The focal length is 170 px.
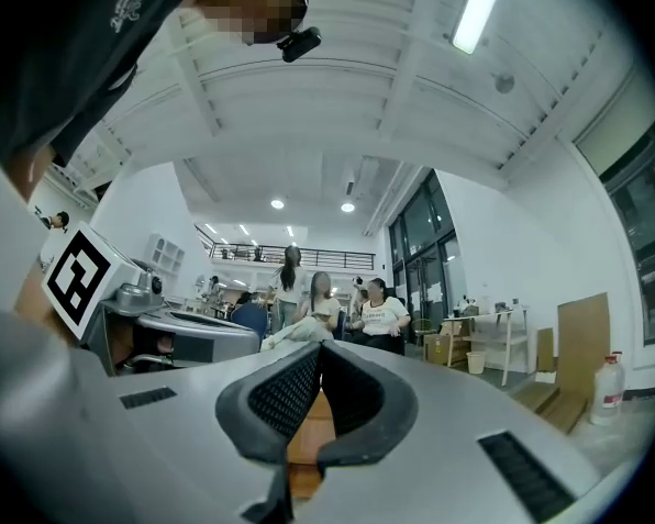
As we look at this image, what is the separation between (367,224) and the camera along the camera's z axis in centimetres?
739.1

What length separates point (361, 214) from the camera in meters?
6.986

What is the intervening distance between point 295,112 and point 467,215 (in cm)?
309.9

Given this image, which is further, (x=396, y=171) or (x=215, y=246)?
(x=215, y=246)

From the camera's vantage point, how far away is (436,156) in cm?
143.3

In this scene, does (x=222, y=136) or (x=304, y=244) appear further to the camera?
(x=304, y=244)

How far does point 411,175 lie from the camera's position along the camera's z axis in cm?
415.1

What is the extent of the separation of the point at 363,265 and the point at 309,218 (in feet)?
10.516

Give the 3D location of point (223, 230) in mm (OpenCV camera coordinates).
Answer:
(-5020, -1513, 7088)

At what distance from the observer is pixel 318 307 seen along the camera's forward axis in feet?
5.430

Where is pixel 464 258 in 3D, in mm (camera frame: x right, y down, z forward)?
(2448, -39, 2460)

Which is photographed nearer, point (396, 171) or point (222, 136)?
point (222, 136)

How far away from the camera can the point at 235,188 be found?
227.06 inches

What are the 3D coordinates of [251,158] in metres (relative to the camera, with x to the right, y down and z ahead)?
(-2.517, -3.390, 4.566)

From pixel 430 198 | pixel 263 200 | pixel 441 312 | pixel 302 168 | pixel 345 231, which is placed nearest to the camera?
pixel 441 312

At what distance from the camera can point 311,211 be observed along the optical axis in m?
6.975

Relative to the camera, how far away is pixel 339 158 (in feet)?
14.810

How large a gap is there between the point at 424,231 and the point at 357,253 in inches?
128.58

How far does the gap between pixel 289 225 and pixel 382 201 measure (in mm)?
4123

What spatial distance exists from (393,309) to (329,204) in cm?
580.5

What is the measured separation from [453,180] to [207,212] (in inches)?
365.00

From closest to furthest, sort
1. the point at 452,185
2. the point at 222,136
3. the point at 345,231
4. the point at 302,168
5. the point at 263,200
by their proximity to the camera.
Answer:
the point at 222,136
the point at 452,185
the point at 302,168
the point at 263,200
the point at 345,231

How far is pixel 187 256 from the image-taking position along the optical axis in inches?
137.54
